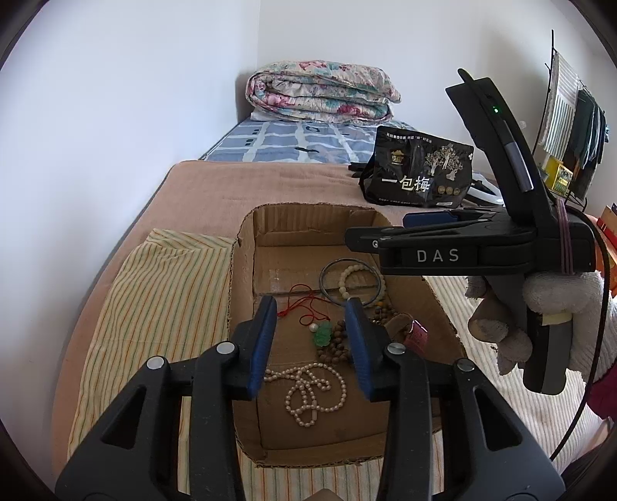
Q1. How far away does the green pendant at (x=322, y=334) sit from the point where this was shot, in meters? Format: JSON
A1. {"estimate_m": 0.212}

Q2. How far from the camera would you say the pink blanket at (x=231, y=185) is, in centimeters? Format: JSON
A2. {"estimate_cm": 44.4}

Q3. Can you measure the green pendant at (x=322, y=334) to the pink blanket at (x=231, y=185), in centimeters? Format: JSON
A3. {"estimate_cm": 34.9}

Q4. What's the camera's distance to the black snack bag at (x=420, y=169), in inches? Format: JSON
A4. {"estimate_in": 15.8}

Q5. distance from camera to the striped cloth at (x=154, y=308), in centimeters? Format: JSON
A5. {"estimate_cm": 21.5}

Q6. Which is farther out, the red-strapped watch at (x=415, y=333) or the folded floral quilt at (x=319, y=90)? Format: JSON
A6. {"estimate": "folded floral quilt"}

